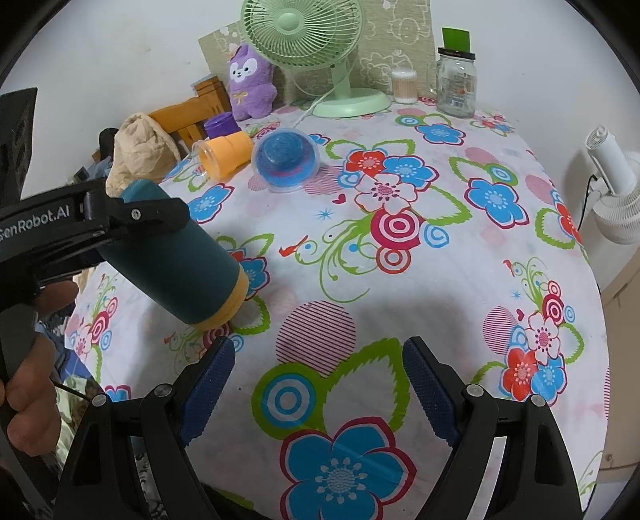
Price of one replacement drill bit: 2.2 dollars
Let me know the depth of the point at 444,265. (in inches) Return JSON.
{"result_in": 7.3}

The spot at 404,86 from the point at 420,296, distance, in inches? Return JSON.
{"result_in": 18.5}

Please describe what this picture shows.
A gripper is held over a table with a floral cloth, on which cups, a jar, a plush toy and a green fan stand, while a hand grips a dark handle at the left.

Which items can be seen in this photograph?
Fans, cups, a jar, a plush toy, a floral tablecloth, a chair and a hand

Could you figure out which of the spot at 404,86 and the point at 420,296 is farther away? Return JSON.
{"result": "spot at 404,86"}

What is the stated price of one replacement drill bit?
The stated price is 2.2 dollars.

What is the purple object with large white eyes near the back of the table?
It is a purple plush toy that resembles an owl.

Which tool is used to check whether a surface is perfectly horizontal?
A spirit level

